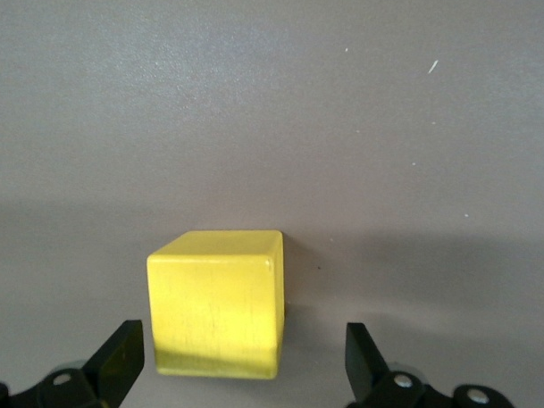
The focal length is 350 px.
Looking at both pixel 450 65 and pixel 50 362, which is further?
pixel 50 362

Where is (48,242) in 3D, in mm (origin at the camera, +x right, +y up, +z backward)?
(-123, -21, -188)

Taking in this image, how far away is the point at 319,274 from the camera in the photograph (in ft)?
0.573

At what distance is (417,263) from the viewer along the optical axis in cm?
16.9

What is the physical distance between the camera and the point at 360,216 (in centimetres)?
16.9

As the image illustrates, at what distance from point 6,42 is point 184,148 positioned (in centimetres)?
10.8

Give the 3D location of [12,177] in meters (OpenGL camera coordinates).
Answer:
(-0.141, 0.015, -0.186)

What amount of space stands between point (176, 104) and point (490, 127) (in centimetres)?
14.9

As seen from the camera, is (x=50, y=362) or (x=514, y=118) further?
(x=50, y=362)

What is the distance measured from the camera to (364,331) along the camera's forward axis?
0.136 metres

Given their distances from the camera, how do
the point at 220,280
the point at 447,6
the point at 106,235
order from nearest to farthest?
1. the point at 220,280
2. the point at 447,6
3. the point at 106,235

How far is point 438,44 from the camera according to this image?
0.156 metres

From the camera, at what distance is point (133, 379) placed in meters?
0.139

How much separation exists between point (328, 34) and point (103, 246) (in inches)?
6.20

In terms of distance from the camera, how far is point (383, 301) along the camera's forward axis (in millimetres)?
173

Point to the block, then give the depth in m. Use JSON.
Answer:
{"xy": [216, 303], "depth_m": 0.130}

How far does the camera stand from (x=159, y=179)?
0.177 m

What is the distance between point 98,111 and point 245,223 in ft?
0.311
